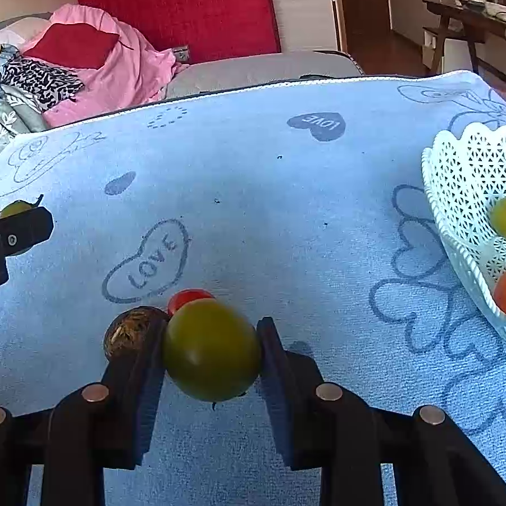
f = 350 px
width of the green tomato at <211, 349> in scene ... 0.03 m
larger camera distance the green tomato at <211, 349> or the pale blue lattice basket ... the pale blue lattice basket
